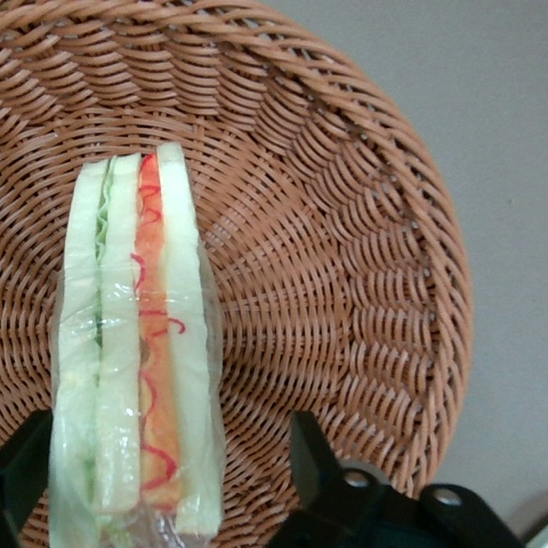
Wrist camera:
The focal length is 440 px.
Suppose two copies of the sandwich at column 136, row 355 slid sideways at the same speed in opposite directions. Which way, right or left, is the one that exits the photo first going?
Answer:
left
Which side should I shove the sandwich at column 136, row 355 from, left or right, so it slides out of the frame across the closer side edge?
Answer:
right
